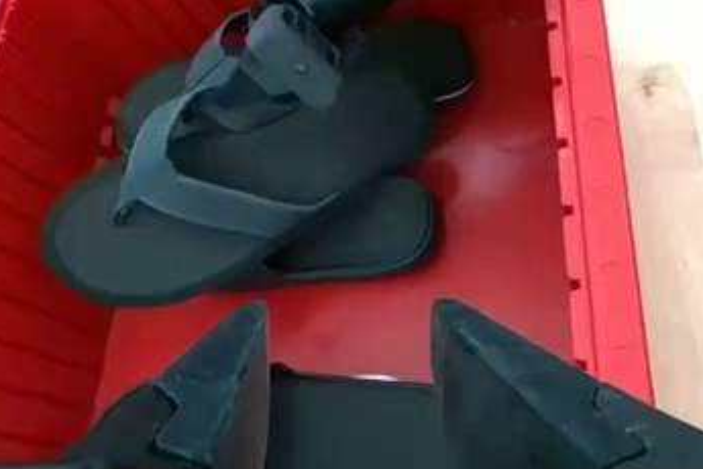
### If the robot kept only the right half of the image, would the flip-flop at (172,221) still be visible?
no

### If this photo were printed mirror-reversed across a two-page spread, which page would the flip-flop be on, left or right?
right

